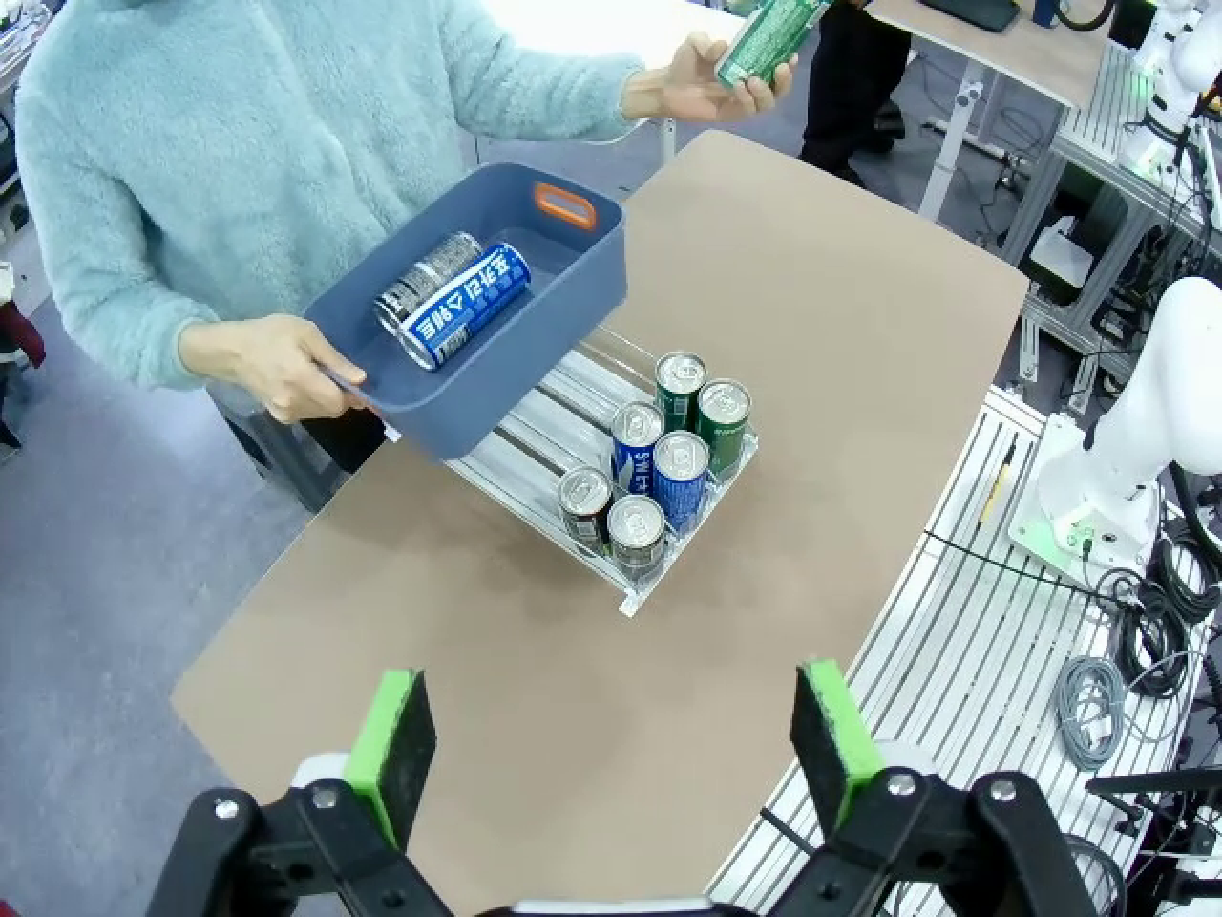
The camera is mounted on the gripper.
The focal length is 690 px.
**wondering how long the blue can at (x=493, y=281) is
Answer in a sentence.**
I'd put the blue can at (x=493, y=281) at 0.143 m.

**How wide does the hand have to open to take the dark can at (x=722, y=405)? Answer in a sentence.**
It's about 0.045 m across.

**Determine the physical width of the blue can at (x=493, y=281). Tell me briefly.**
The blue can at (x=493, y=281): about 0.053 m.

